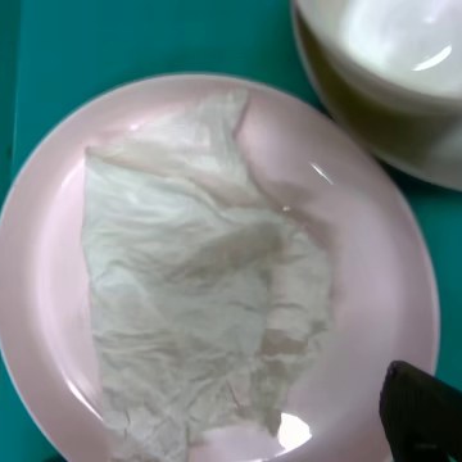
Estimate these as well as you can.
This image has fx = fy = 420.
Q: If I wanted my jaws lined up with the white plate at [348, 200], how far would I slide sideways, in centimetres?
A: 6.0 cm right
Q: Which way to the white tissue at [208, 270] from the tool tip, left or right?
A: right
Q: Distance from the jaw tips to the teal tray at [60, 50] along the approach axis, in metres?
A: 0.145 m
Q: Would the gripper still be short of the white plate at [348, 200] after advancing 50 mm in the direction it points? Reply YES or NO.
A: YES
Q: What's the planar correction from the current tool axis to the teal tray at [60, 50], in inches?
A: 2.3 in left, 2.6 in up
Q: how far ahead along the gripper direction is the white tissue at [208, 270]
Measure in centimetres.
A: 7.4 cm
